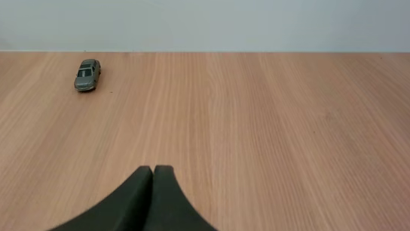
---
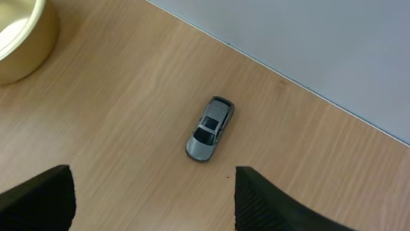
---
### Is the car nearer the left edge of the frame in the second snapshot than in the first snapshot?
no

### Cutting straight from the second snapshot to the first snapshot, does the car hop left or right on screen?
left

